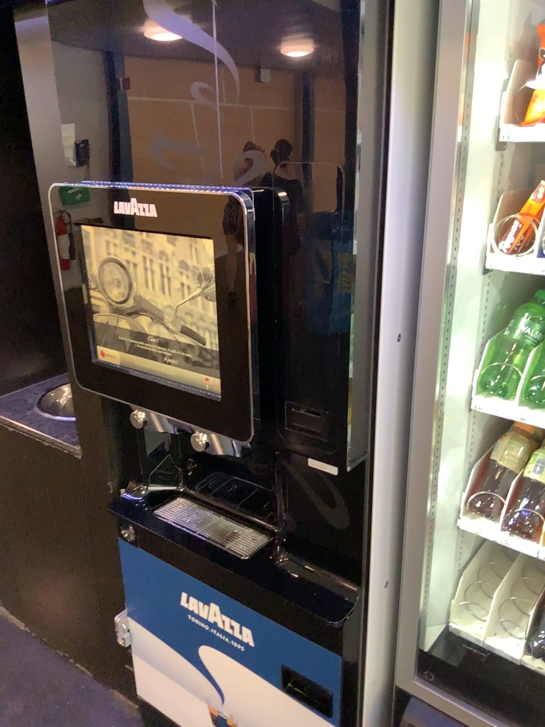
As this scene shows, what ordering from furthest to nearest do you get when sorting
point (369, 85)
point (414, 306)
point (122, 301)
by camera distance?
point (122, 301)
point (414, 306)
point (369, 85)

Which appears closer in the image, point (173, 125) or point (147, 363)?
point (173, 125)

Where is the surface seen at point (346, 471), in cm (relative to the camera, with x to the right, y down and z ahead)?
(13, 20, 106)

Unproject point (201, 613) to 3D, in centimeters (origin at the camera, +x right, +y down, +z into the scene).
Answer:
(-16, 58, 135)

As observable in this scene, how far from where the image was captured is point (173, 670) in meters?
1.49

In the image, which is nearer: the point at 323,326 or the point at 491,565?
the point at 323,326

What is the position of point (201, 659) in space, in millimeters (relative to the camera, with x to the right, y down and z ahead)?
(-161, 700, 1398)

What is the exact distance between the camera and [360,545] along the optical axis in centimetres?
111

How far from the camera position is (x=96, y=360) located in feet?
4.03

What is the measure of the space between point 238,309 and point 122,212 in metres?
0.28

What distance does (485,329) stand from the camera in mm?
1191

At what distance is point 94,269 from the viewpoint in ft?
3.85

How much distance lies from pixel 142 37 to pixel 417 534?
0.97 meters

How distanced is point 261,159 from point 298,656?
0.93 meters

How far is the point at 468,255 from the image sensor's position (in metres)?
1.06

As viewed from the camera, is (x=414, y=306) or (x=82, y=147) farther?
(x=82, y=147)

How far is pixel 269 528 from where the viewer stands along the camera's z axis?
1.27 metres

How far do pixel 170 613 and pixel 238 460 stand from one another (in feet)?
1.68

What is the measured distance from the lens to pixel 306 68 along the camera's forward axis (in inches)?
32.4

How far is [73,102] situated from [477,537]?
3.97ft

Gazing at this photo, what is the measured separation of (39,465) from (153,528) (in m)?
0.47

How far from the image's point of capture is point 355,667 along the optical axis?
4.05ft

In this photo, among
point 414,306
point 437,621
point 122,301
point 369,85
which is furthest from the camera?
point 437,621
